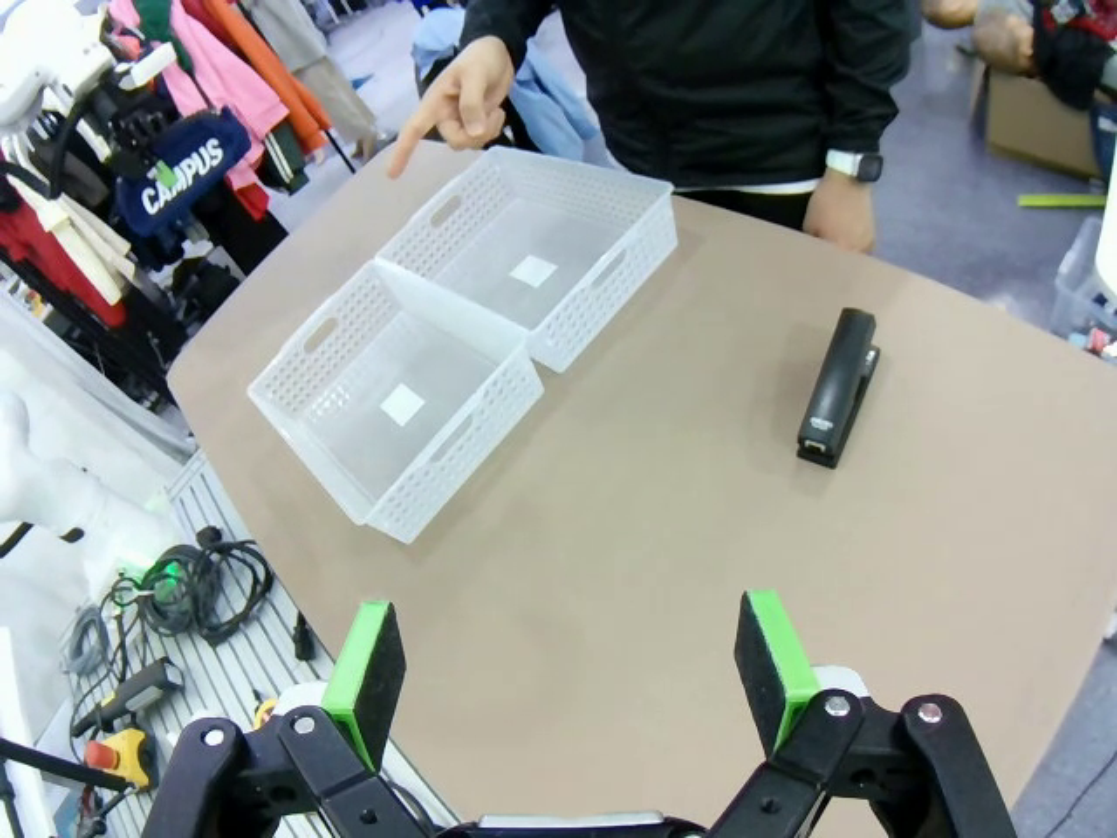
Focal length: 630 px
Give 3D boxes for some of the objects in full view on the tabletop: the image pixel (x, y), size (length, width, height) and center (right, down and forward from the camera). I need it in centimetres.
- black stapler: [850, 362], [11.5, 3.5, 5.8], [21.5, -2.0, 44.9] cm

